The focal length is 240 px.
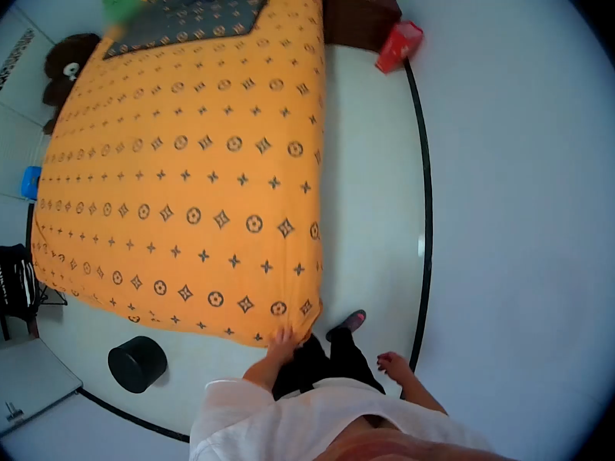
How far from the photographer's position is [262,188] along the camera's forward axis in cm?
71.0

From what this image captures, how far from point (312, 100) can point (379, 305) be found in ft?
3.67

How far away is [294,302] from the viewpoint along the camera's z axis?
72.8 cm

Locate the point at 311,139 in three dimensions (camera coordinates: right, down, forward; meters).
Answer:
(0.019, -0.311, 0.762)

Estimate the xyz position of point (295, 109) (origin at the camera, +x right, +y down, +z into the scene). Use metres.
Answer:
(-0.034, -0.415, 0.733)

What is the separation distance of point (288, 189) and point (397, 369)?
60.9 cm

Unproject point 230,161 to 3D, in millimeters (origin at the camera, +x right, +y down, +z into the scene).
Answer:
(-249, -224, 714)

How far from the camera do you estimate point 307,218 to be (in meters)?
0.73

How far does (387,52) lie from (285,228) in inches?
52.01

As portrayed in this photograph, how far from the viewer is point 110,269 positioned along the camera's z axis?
0.64m

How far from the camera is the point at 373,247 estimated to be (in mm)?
1307

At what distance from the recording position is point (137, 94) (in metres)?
0.67

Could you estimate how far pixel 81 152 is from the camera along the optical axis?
0.66m

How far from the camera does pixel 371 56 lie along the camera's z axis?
4.368ft

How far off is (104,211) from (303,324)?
88.5cm

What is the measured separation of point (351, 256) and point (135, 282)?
1075 mm

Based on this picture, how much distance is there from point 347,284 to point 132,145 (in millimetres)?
1256

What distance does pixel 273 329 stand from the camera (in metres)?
0.72
